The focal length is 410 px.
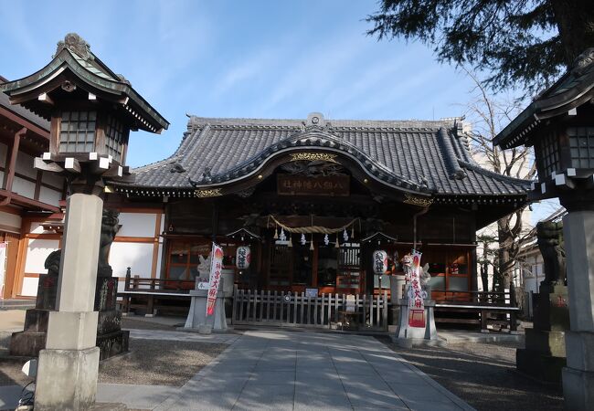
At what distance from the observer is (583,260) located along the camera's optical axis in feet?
18.4

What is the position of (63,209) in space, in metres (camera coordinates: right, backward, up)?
(-10.66, -18.50, -0.19)

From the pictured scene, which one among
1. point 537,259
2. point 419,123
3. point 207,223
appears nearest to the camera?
point 207,223

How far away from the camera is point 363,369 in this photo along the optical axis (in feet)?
24.8

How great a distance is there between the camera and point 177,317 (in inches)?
579

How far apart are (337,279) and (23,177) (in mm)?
14102

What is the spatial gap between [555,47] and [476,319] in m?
8.96

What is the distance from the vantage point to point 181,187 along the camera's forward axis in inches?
566

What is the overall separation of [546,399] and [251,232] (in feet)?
30.9

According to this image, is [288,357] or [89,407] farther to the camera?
[288,357]

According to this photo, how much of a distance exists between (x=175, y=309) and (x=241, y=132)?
9362mm

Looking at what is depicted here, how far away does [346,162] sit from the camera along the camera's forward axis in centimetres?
1273

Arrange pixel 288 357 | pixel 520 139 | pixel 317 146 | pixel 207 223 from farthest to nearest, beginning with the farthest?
pixel 207 223
pixel 317 146
pixel 288 357
pixel 520 139

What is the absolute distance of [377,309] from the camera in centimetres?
1226

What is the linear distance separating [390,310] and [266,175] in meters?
6.27

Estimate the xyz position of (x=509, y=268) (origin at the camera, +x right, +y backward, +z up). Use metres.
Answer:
(10.32, -19.67, -3.08)

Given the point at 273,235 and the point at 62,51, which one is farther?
the point at 273,235

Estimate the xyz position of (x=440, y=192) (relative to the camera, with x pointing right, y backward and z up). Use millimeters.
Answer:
(4896, -13781, 451)

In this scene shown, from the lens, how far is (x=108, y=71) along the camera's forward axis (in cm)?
593

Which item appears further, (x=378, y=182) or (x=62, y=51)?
(x=378, y=182)

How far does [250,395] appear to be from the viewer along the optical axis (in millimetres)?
5703

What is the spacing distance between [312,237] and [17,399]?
32.1 ft

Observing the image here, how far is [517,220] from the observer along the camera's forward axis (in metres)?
19.3
